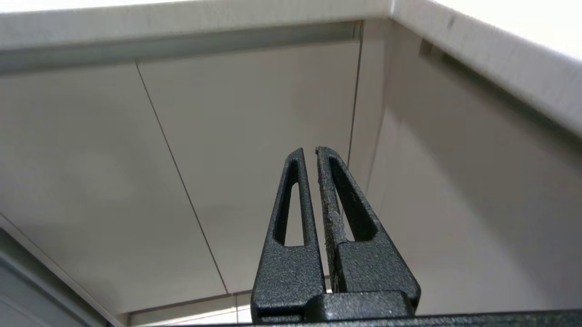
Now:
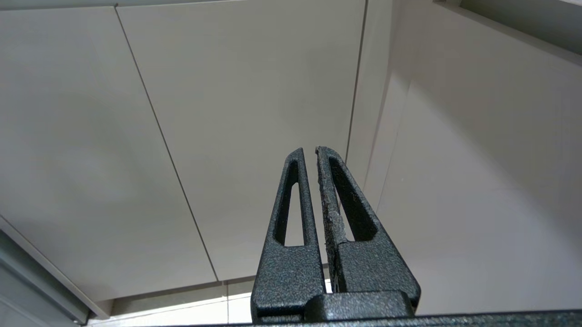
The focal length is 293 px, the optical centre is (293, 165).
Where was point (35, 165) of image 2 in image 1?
[62, 197]
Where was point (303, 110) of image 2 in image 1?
[306, 141]
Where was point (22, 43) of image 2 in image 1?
[57, 97]
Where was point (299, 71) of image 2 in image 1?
[302, 109]
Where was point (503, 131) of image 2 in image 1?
[479, 179]
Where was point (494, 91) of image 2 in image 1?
[471, 144]
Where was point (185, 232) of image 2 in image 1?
[197, 251]
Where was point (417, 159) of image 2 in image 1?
[410, 189]
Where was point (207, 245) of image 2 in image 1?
[217, 261]
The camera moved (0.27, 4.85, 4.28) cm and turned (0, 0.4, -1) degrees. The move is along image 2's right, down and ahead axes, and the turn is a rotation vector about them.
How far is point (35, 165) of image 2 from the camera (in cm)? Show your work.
Same point in image 1: (62, 197)
Lens distortion: small
With the camera's turn undone = (62, 197) rotated by (0, -0.4, 1) degrees = (58, 193)
Parallax in y = 193 − 165 = 28 px
Pixels from centre = 193 − 165 = 28 px
Depth = (focal length × move down − pixels from centre × move ahead) ÷ parallax = (293 × 4.85 − 28 × 4.28) ÷ 28 = (1421.05 − 119.84) ÷ 28 = 1301.21 ÷ 28 = 46.5 cm
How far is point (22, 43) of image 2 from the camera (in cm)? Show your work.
Same point in image 1: (57, 97)
Lens distortion: small
With the camera's turn undone = (57, 97) rotated by (0, -0.4, 1) degrees = (55, 92)
Parallax in y = 92 − 43 = 49 px
Pixels from centre = 92 − 165 = -73 px
Depth = (focal length × move down − pixels from centre × move ahead) ÷ parallax = (293 × 4.85 − (-73) × 4.28) ÷ 49 = (1421.05 − (-312.44)) ÷ 49 = 1733.49 ÷ 49 = 35.4 cm
